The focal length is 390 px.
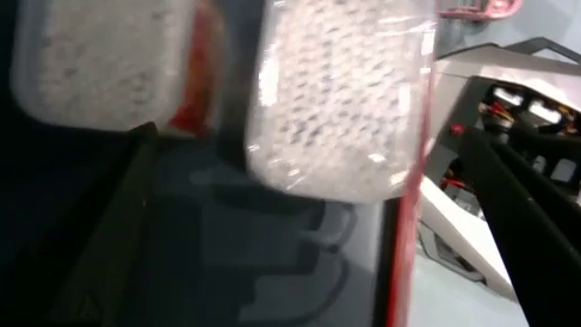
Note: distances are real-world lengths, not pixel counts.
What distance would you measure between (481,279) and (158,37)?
3.591 ft

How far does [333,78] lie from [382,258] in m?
0.136

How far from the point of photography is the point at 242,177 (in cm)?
22.2

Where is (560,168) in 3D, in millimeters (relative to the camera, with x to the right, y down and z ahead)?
(623, 12, 910)

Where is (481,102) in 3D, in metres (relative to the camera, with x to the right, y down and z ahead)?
(0.485, -0.156, 0.999)

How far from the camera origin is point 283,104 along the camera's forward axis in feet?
0.461

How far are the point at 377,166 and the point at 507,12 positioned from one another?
1206 millimetres

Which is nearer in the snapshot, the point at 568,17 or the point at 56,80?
the point at 56,80

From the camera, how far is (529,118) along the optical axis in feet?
3.461

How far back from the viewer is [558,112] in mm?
1020

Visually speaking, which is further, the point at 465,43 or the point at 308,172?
the point at 465,43

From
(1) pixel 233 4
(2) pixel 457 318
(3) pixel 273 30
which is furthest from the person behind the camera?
(2) pixel 457 318

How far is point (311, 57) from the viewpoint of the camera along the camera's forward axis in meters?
0.137

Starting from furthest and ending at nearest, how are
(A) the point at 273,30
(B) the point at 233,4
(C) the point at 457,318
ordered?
(C) the point at 457,318
(B) the point at 233,4
(A) the point at 273,30

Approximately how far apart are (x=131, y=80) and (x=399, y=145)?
9.9 centimetres

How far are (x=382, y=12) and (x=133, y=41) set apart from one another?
9.0 centimetres

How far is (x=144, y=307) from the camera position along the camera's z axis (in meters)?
0.220

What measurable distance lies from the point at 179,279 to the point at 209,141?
0.265 ft

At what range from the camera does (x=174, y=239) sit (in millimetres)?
220

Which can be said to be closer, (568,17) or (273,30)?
(273,30)

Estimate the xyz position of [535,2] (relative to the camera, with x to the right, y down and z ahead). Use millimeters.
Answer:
(749, -492, 1193)

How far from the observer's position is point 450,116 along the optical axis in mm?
985

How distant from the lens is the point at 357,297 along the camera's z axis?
23.1 cm
